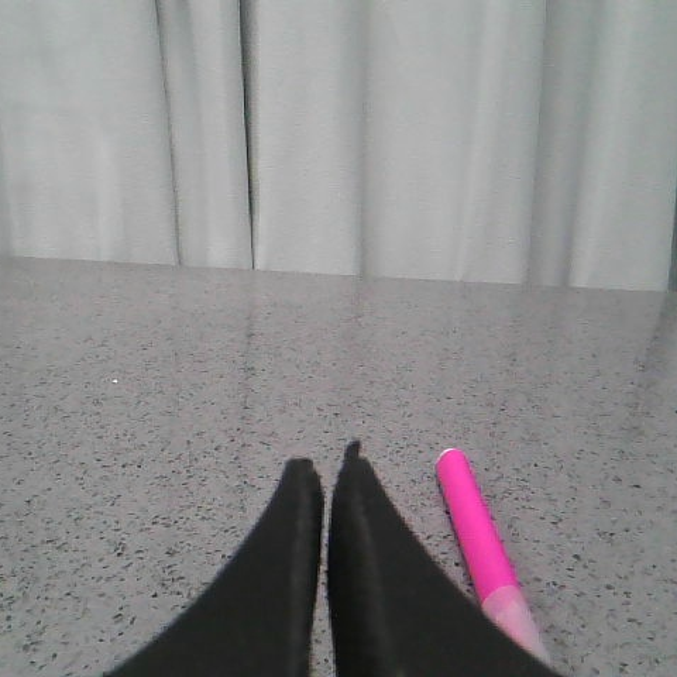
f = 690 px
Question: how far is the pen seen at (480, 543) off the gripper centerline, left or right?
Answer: Right: 59mm

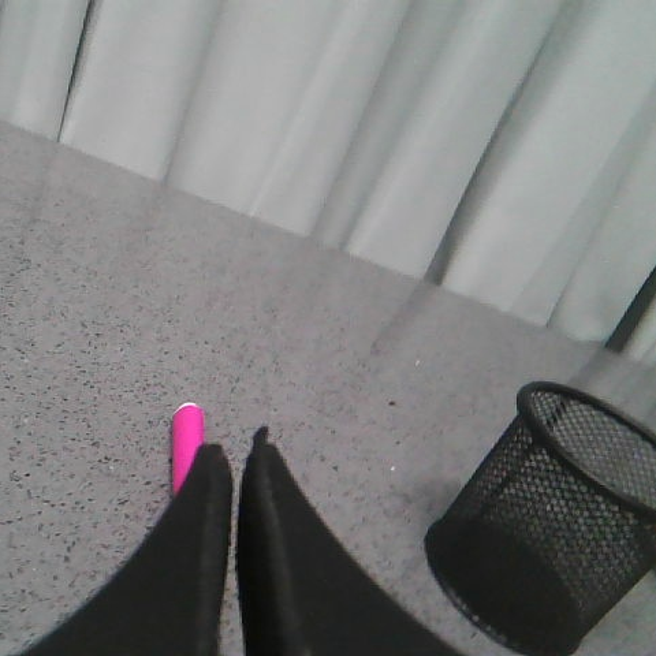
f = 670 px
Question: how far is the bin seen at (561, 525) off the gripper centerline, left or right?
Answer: Right: 136mm

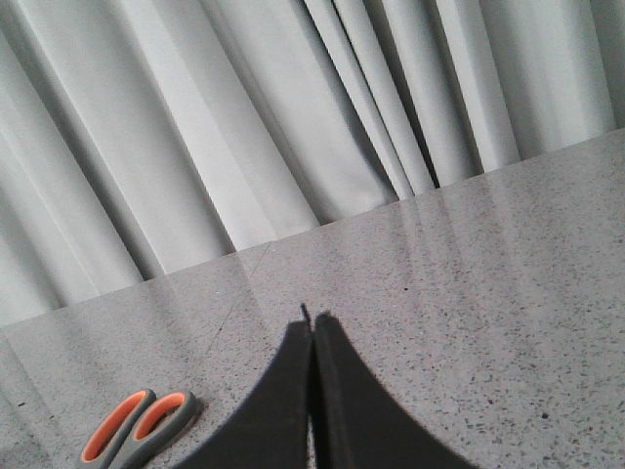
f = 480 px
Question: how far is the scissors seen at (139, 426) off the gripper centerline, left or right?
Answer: Left: 119mm

